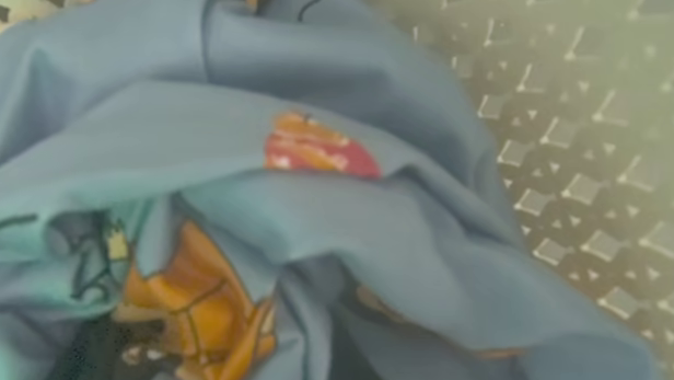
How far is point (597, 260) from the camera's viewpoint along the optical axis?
0.545ft

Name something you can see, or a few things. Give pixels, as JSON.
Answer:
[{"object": "clothes", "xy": [205, 119]}]

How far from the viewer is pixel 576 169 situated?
0.164 meters

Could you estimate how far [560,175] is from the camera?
165 millimetres

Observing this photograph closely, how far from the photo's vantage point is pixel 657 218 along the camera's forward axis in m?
0.161

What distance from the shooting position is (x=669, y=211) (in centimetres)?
16.0

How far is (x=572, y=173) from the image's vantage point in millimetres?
164
